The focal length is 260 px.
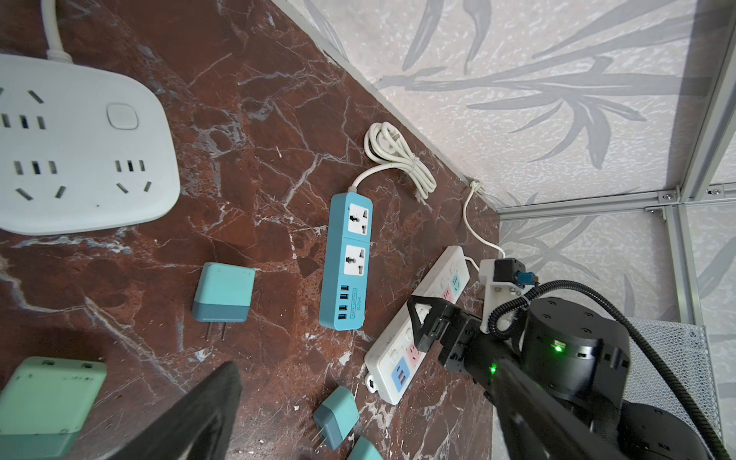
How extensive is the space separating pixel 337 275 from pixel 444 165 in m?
0.378

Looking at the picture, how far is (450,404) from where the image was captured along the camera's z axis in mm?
530

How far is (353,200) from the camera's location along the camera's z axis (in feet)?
1.080

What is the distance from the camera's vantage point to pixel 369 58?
0.397 meters

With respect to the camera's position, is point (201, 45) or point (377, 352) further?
point (377, 352)

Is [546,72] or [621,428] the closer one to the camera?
[621,428]

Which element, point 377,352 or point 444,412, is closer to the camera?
point 377,352

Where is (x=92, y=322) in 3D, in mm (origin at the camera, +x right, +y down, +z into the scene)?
(-197, 63, 185)

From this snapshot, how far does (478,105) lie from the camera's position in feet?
1.503

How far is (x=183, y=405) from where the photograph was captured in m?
0.072

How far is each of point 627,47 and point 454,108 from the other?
0.737 feet

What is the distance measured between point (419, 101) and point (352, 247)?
0.298 m

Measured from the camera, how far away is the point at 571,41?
0.335 metres

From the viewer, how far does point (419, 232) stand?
48.7cm

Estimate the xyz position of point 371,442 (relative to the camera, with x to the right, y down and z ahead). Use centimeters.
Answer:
(0.7, 28.9, 37.2)

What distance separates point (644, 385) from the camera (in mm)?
529

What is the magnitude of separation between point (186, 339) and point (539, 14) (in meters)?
0.501
